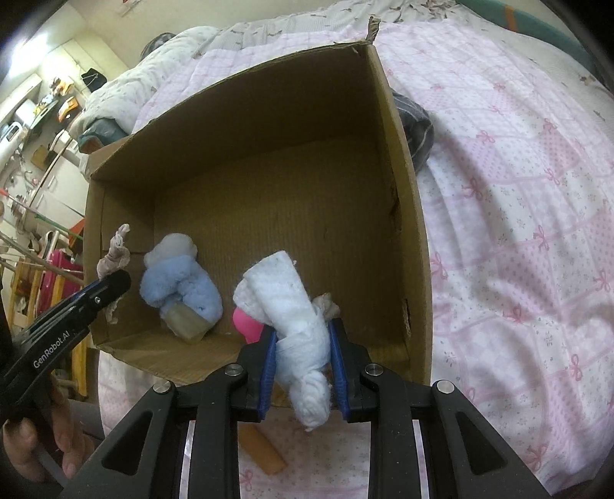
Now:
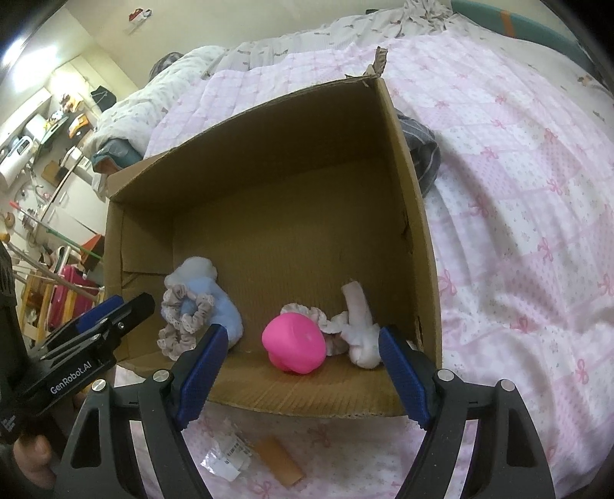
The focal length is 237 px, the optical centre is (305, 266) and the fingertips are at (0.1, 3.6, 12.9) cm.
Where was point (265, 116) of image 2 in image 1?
[248, 84]
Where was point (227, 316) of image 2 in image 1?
[206, 296]
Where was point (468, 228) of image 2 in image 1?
[461, 210]
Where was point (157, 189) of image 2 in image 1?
[138, 164]
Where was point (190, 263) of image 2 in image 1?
[169, 240]
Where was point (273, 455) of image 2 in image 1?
[254, 442]
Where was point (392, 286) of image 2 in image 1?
[378, 266]
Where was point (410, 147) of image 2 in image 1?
[402, 120]
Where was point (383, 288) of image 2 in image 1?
[369, 268]
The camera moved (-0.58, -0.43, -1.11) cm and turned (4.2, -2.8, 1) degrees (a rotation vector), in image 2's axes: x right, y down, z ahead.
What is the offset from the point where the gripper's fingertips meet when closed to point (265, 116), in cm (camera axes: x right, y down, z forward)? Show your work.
Match in image 1: (248, 84)
Lens distortion: too large to triangulate
Estimated depth: about 13.3 cm
Right of the camera: about -2.6 cm
Down from the camera: about -10.0 cm
From the fingertips = (right, down, depth) - fingertips = (-2.6, -10.0, 13.3) - (0.1, 3.6, 12.9) = (-2.7, -13.6, 0.4) cm
Would the fingertips close on that exact spot? no
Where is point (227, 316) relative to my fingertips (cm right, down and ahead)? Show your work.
Match in image 1: (206, 296)
Lens distortion: small
With the camera's turn undone = (206, 296) rotated by (-4.2, 2.8, -1) degrees = (219, 315)
Parallax in x = 219 - 227 = -8 px, too small to triangulate
Estimated depth: about 22.4 cm
Right of the camera: about -7.8 cm
Down from the camera: about 5.1 cm
From the fingertips = (right, down, depth) - fingertips = (-7.8, 5.1, 22.4) - (0.1, 3.6, 12.9) = (-7.9, 1.5, 9.5) cm
Would the fingertips close on that exact spot? no
